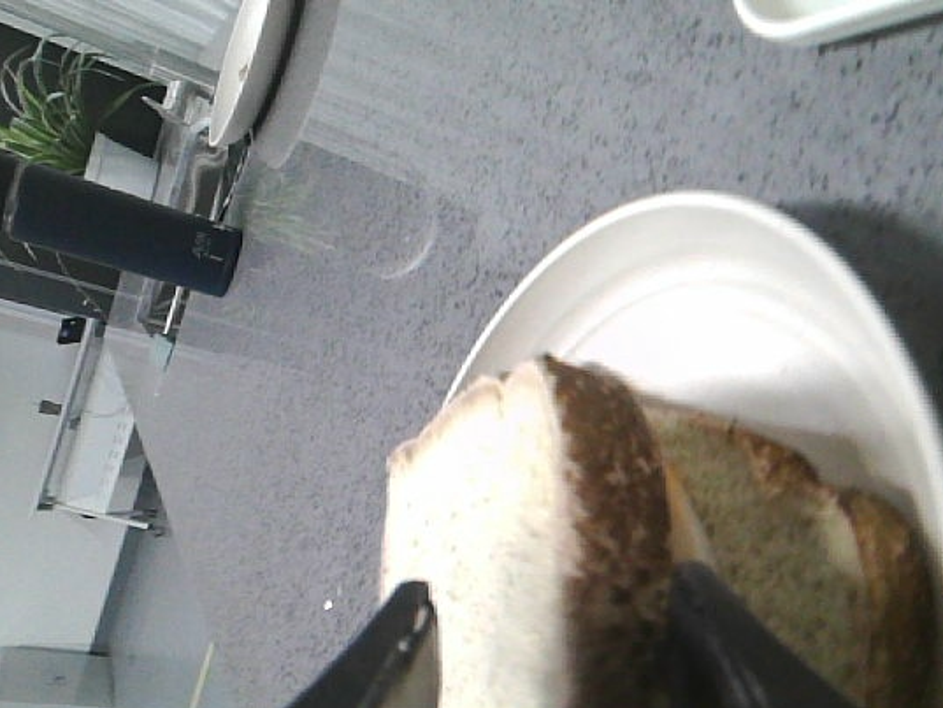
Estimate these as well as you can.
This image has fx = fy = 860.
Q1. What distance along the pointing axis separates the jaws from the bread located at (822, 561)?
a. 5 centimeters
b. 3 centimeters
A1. b.

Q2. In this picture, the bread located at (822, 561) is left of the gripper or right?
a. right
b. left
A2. a.

